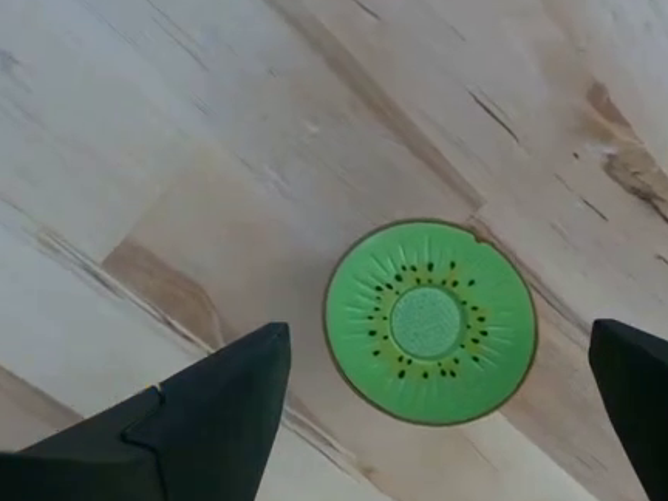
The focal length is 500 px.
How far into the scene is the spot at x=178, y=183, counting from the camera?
0.138 metres.

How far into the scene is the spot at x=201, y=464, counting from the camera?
0.071 metres.

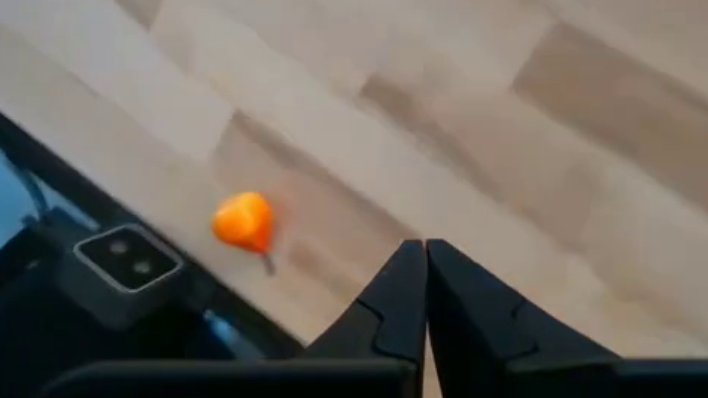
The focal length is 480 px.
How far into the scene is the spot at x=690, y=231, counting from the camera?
0.216 metres.

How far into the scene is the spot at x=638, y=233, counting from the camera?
0.223 metres.

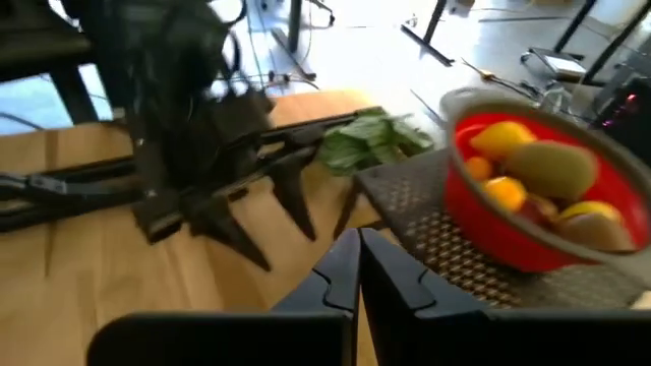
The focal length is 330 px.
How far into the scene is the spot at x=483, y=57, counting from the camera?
3.059 metres.

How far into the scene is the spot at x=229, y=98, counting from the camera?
0.248 metres.

